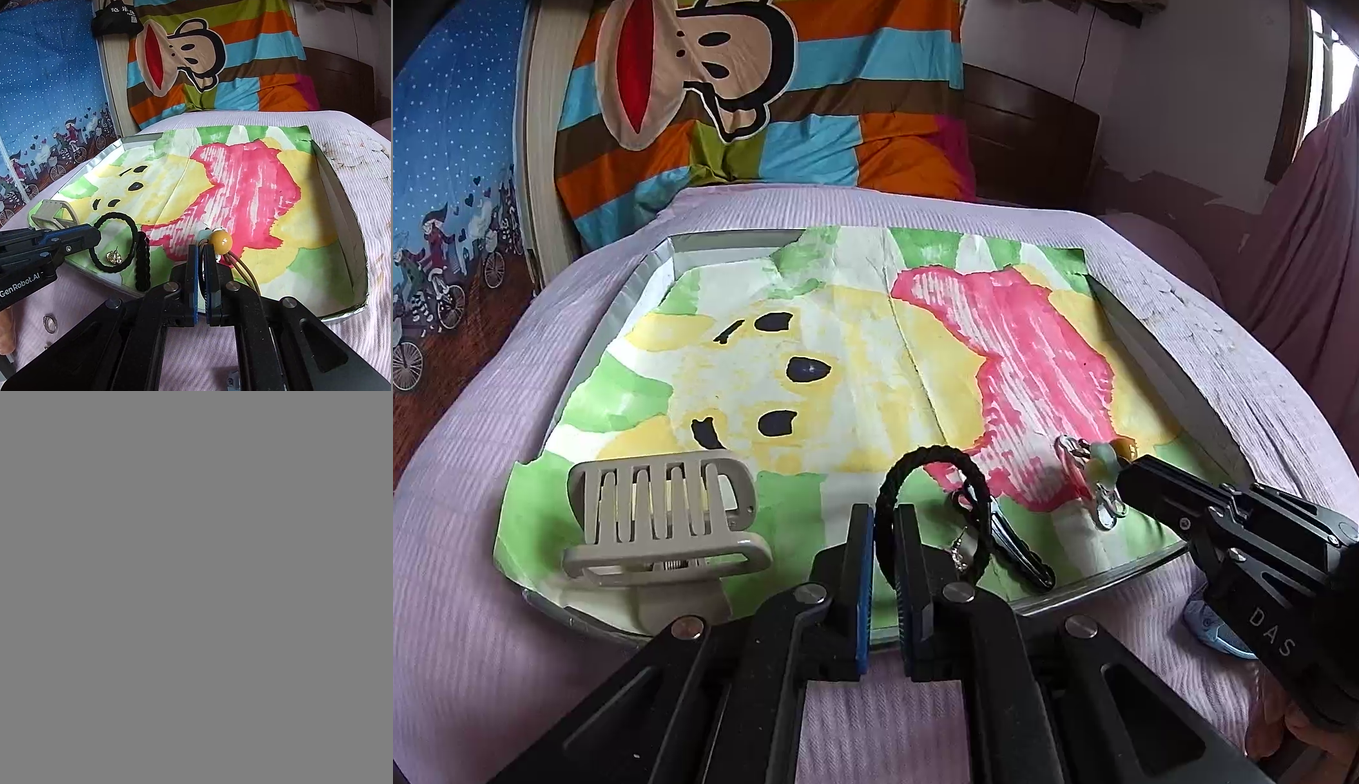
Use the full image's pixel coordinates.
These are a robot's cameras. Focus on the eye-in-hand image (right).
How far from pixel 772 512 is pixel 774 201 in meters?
0.320

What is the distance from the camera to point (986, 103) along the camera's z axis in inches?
46.07

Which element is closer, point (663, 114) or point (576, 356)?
point (576, 356)

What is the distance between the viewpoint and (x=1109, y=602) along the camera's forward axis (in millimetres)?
130

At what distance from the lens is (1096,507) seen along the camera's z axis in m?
0.165

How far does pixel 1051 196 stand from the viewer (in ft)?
4.632

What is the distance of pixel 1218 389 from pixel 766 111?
1278 millimetres

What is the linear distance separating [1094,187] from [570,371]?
1853 mm

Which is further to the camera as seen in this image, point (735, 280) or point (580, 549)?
point (735, 280)

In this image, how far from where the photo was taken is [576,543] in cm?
9.6

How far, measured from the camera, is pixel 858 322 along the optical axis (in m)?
0.242

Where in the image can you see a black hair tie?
(931, 484)

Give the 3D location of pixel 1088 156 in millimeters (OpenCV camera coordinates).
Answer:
(892, -1026, 1298)

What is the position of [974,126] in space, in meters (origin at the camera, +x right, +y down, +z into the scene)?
(0.364, -1.011, 1.223)

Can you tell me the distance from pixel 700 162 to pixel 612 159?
27.2 cm

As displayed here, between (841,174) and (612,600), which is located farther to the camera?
(841,174)

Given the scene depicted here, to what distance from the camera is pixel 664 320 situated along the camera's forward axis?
0.214 meters

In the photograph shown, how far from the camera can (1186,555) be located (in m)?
0.151
